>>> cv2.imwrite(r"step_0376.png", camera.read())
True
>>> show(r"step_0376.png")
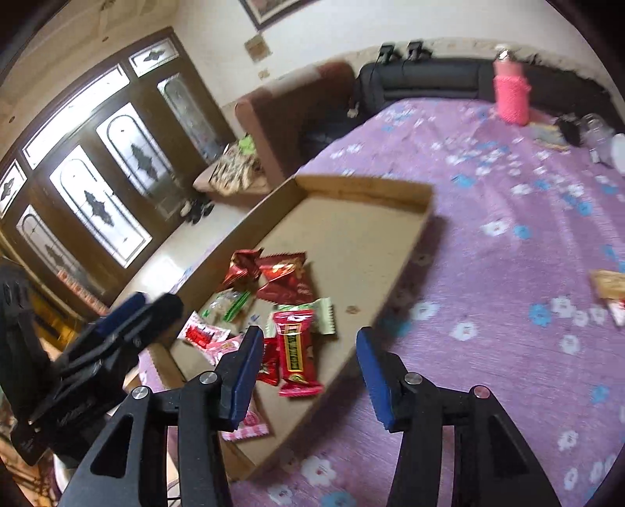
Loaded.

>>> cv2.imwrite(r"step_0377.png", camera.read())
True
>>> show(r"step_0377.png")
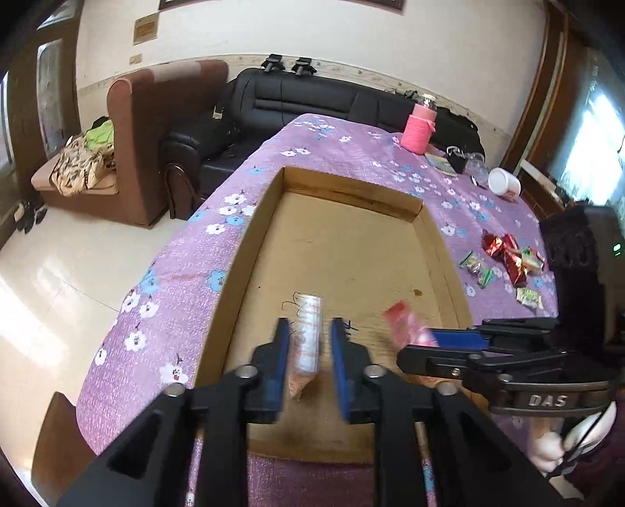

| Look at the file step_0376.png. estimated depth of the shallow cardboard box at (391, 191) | 24.9 cm. |
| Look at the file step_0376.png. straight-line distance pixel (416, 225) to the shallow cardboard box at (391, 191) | 4.8 cm. |
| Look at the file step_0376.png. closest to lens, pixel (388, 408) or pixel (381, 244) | Pixel (388, 408). |
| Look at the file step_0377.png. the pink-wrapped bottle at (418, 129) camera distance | 55.1 cm. |
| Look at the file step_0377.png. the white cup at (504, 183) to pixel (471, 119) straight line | 138.8 cm. |
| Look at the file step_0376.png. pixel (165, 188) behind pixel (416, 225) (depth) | 226.2 cm. |
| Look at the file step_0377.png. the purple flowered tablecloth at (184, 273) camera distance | 19.4 cm. |
